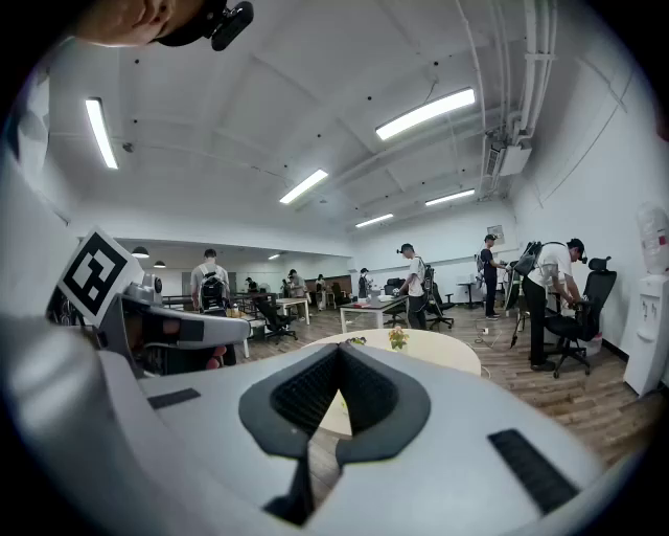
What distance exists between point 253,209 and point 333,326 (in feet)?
11.911

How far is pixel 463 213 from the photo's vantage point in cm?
404.4

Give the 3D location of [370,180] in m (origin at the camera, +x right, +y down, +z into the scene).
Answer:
(0.781, -2.117, 3.586)

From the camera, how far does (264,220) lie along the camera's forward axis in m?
3.799

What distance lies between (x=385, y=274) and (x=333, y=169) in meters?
3.960

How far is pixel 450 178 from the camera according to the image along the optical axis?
3286mm

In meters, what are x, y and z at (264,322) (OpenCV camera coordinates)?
(-1.662, 1.269, 3.267)

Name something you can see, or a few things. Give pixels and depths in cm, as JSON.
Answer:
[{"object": "orange blooms", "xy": [397, 338], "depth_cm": 72.0}]

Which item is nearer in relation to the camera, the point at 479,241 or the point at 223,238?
the point at 223,238

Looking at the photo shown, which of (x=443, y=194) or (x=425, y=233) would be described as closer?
(x=443, y=194)

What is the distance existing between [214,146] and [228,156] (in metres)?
0.339

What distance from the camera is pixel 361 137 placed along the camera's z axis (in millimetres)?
2338

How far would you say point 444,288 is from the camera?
4.401m

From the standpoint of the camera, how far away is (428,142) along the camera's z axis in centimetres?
217.7

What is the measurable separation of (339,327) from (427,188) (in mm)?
4387

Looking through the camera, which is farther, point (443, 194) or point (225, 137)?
point (443, 194)

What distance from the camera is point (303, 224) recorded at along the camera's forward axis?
186.38 inches

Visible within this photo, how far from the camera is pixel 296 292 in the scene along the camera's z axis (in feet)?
16.037
